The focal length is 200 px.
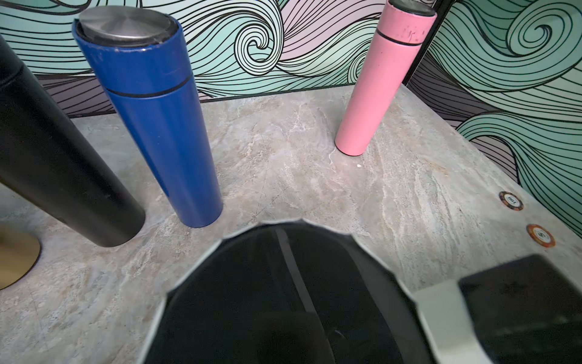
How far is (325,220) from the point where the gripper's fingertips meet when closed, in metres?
0.24

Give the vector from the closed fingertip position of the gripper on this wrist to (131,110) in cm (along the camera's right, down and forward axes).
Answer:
(-11.4, -10.2, 5.3)

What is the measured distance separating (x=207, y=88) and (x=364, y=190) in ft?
1.35

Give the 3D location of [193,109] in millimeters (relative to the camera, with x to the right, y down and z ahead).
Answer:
(-80, -61, 175)

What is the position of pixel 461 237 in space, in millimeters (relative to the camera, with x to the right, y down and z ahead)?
(291, 80, 339)

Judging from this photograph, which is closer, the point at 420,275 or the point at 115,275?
the point at 115,275

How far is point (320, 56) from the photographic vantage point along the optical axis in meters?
0.53

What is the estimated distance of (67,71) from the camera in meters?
0.37

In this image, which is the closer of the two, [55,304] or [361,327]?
[361,327]

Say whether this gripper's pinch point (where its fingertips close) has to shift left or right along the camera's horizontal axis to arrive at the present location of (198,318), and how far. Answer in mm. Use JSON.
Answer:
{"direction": "left", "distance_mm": 36}

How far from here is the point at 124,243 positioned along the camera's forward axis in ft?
0.88

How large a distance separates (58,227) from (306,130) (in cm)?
42.0

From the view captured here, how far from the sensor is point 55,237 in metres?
0.27

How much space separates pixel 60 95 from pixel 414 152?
0.72 metres

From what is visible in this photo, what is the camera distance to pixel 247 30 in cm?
42.9

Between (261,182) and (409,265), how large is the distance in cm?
25.8

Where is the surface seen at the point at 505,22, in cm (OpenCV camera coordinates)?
(47.1, -33.1, 44.0)

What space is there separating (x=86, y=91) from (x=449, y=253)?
0.70 metres

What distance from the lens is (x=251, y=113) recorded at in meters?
0.45

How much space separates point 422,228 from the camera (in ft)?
1.12

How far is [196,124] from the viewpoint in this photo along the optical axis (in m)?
0.18

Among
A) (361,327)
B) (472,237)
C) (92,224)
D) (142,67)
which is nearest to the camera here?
(361,327)

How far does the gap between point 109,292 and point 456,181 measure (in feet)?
1.94

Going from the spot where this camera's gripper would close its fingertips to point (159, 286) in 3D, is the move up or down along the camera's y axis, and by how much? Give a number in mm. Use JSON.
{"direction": "down", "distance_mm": 64}

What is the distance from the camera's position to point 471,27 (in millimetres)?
491

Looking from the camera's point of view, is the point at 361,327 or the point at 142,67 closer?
the point at 361,327

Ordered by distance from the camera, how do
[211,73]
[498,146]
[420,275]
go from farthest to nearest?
[498,146], [211,73], [420,275]
